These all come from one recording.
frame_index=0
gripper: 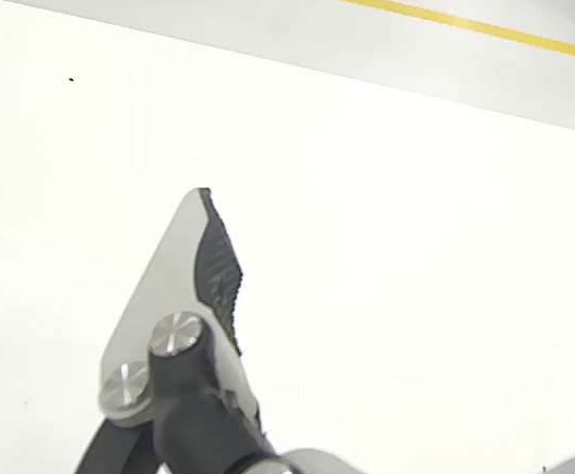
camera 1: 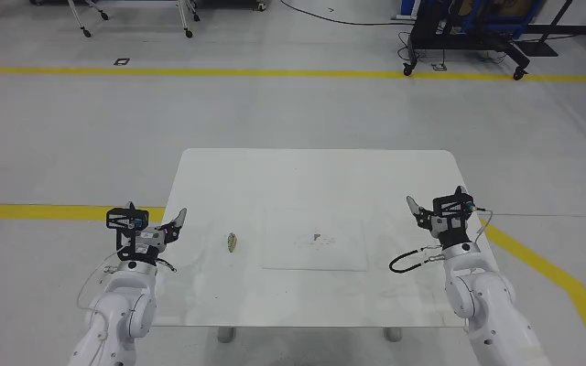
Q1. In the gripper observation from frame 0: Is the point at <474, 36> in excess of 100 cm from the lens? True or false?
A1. True

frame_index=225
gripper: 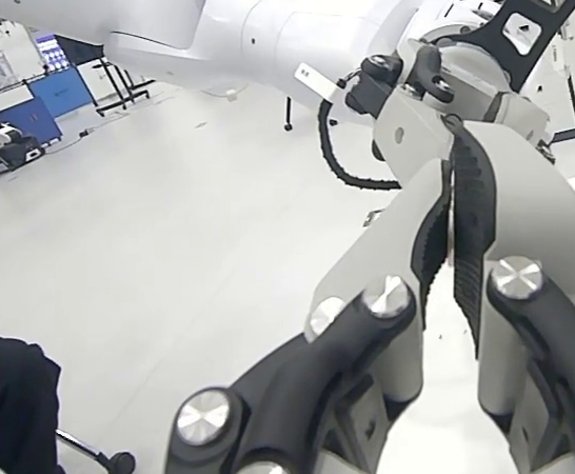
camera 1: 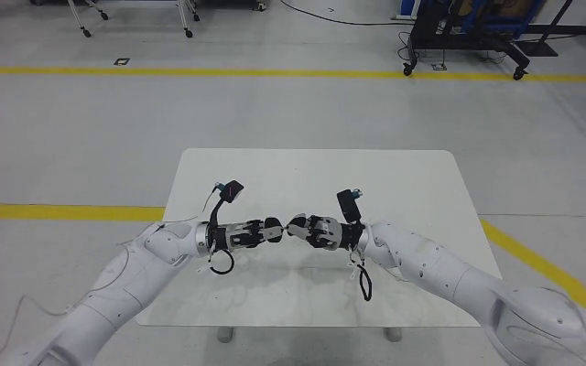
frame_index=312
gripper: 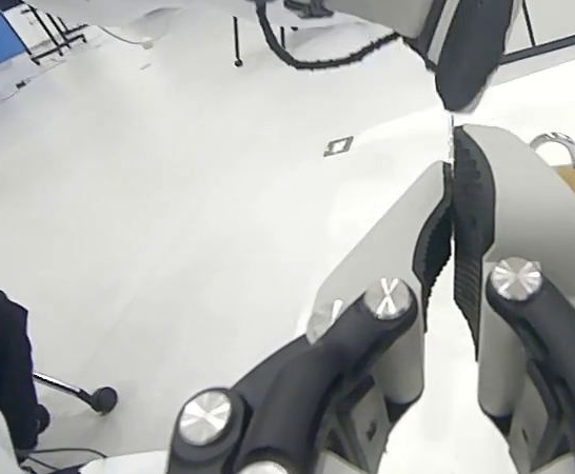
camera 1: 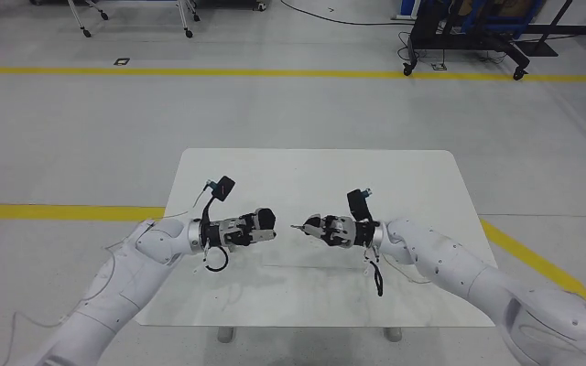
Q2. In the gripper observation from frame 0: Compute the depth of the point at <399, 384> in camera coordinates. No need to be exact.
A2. ~31 cm

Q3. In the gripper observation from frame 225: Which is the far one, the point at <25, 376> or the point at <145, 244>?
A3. The point at <145, 244>

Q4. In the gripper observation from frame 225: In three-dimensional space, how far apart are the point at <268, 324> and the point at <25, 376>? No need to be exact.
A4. ~77 cm

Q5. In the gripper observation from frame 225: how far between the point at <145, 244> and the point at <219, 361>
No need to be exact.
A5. ~143 cm

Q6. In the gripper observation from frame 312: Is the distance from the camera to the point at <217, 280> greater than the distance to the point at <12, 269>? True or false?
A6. False

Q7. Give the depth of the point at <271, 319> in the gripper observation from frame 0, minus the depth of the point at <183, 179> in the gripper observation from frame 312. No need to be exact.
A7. -238 cm

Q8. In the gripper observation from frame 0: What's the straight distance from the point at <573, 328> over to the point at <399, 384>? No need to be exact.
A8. ~13 cm

